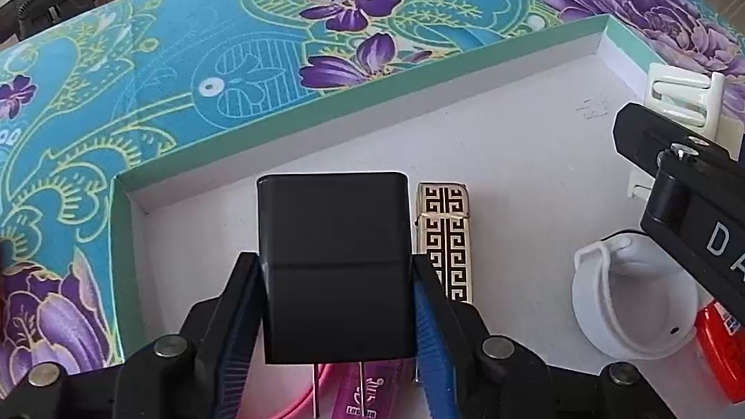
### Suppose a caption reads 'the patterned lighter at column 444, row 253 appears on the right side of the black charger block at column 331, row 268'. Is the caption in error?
No.

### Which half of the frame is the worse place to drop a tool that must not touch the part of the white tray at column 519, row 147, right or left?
Right.

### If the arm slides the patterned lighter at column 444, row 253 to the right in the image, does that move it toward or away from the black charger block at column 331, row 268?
Away from.

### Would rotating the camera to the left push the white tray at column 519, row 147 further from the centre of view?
Yes.

